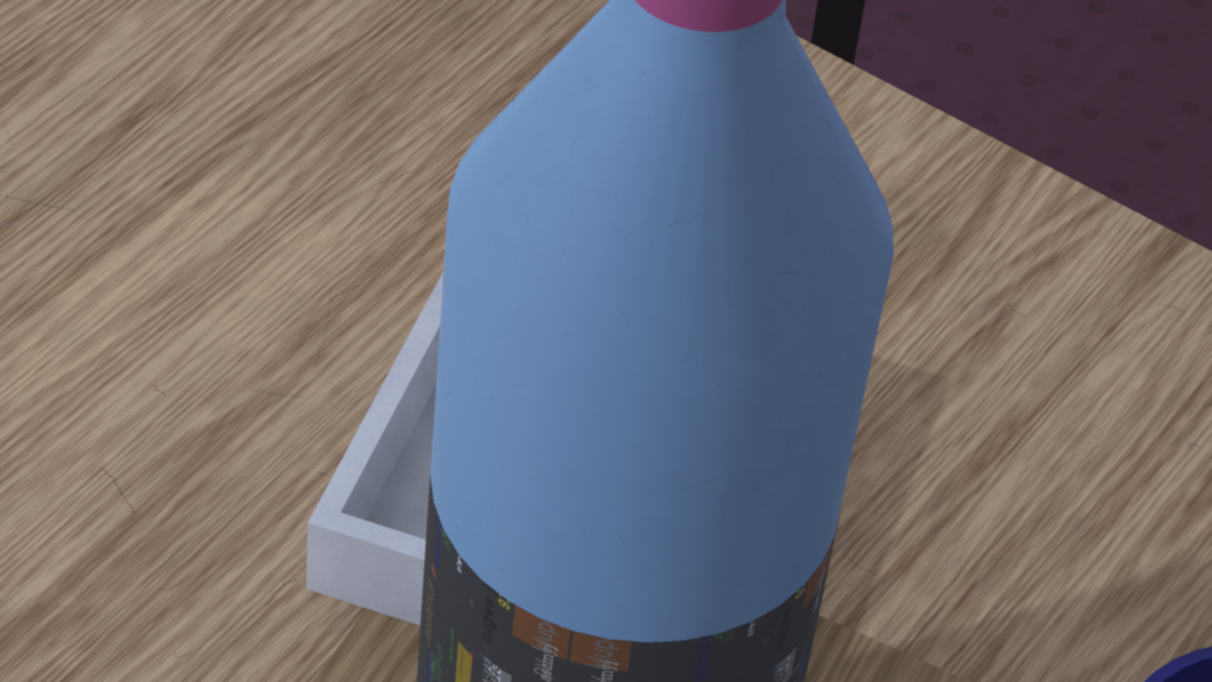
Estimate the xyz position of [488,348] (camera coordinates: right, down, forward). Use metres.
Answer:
(-0.023, 0.001, 0.619)

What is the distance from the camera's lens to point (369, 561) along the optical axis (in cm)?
84.0

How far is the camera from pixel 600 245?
596 millimetres

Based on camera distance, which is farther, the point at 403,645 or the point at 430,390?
the point at 430,390

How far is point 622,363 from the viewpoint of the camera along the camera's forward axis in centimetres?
60.1

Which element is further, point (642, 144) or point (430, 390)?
point (430, 390)

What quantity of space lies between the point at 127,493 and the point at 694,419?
30.5cm

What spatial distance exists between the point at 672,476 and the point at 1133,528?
0.308 meters

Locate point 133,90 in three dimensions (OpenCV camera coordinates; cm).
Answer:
(-14.5, -7.7, 98.4)

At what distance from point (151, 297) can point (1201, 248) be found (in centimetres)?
31.5

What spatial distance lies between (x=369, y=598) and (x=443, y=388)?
0.690ft

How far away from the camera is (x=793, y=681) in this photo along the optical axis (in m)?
0.703

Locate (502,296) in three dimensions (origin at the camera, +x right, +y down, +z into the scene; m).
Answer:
(-0.020, -0.009, 0.609)

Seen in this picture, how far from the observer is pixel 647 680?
668mm

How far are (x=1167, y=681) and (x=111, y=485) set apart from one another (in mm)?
305

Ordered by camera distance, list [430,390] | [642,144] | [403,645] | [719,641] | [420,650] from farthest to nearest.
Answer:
[430,390] → [403,645] → [420,650] → [719,641] → [642,144]

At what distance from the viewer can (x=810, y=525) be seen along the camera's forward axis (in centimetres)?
65.6

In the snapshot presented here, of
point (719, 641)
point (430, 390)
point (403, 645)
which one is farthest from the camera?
point (430, 390)

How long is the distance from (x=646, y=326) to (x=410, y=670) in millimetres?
266

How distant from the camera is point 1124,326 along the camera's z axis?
3.117 ft

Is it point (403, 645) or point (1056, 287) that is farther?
point (1056, 287)

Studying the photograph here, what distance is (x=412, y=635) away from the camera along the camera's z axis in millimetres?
850

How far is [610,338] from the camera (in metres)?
0.600
